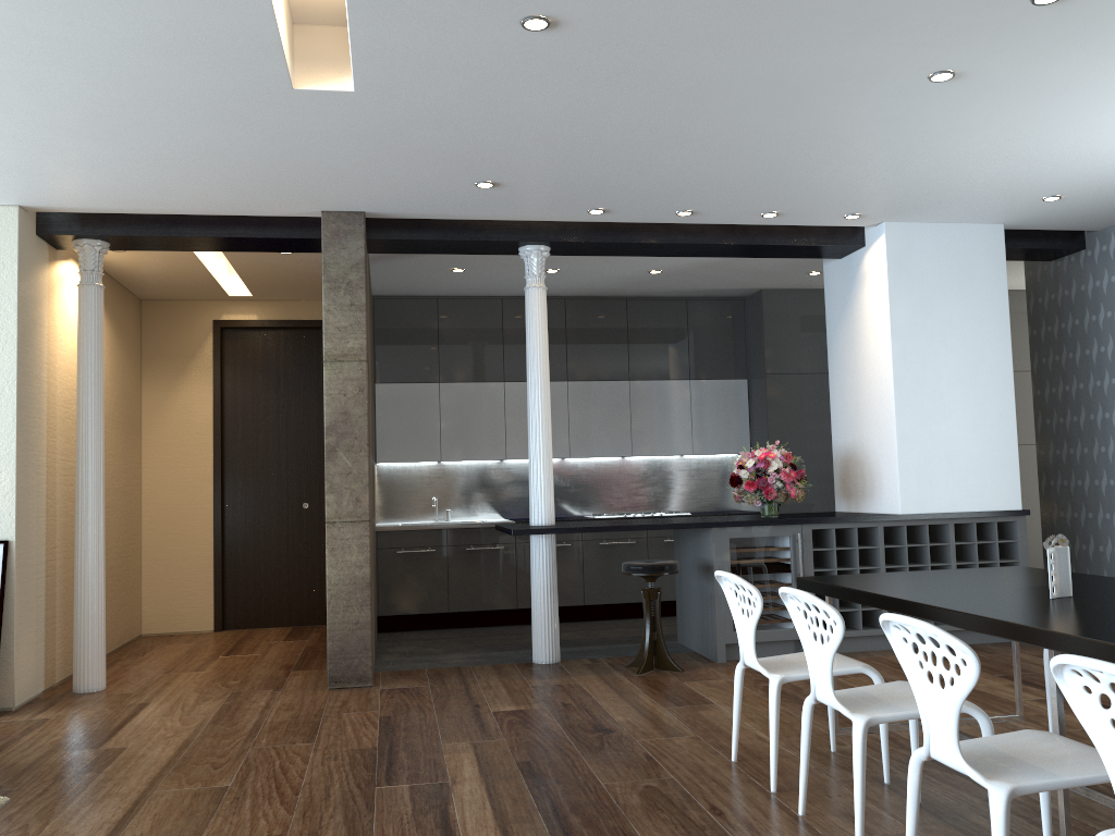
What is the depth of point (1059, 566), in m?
3.610
